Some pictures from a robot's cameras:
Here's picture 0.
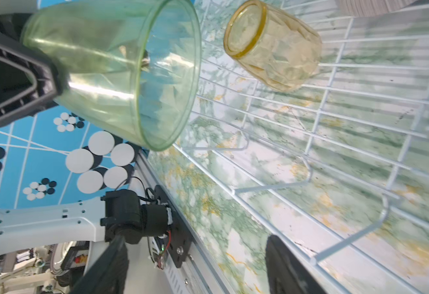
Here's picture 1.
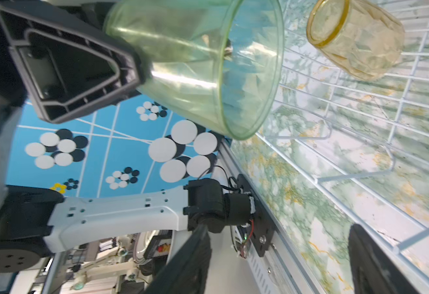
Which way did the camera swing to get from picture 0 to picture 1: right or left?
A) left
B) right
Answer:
A)
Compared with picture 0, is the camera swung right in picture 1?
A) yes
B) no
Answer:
B)
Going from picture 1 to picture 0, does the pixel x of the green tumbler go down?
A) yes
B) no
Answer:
A)
